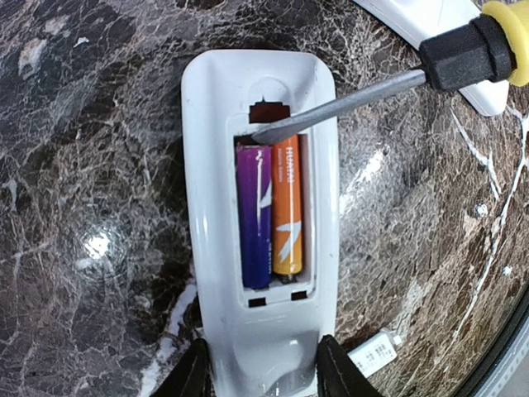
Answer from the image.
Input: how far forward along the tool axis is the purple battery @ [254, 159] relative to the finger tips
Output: 1.2cm.
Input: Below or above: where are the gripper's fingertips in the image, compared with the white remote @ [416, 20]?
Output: Below.
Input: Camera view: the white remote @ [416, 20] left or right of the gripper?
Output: Right.
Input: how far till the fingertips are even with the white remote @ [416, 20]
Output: 5.0cm.
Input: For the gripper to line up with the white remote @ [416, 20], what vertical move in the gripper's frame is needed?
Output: Up 11.9cm.
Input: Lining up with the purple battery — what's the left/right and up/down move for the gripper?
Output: Left 0.3cm and up 6.6cm.
